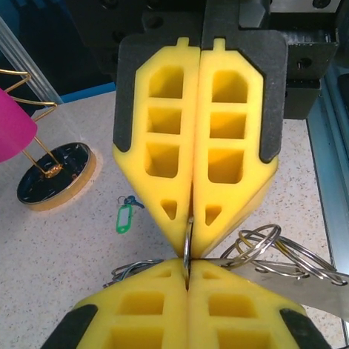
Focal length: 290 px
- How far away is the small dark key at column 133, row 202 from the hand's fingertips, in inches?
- 13.8 in
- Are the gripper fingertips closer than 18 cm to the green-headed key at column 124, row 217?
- No
